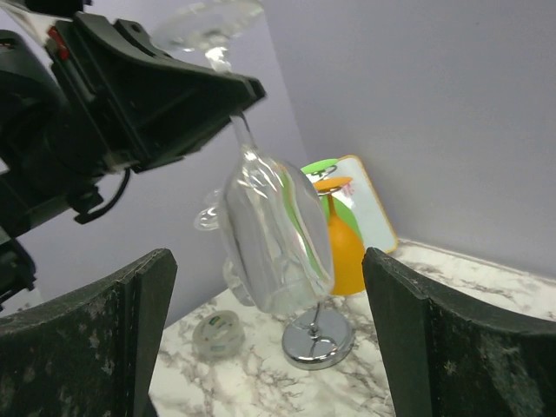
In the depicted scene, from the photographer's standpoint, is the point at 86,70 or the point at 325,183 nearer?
the point at 86,70

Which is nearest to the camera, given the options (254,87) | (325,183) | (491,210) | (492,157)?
(254,87)

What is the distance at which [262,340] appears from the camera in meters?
0.737

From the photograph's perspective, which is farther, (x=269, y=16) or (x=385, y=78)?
(x=269, y=16)

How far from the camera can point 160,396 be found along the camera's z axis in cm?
67.8

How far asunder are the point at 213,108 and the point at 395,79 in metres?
0.645

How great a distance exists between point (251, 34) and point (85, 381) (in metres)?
1.015

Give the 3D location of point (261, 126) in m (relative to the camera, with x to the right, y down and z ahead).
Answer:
(-0.055, -0.250, 1.007)

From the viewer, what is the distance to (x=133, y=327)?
105mm

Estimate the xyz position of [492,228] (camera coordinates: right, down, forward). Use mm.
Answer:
(455, 39, 726)

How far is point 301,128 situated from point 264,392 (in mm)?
751

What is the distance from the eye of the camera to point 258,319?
0.807m

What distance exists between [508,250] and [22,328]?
0.849 m

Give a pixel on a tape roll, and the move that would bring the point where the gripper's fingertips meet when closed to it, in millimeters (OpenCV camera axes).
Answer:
[217,333], offset (-133, 250, 600)

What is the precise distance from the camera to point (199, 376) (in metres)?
0.696

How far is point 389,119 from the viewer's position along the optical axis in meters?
0.800

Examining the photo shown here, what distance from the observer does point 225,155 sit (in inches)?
37.46

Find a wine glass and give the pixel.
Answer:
(274, 230)

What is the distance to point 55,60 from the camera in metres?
0.206
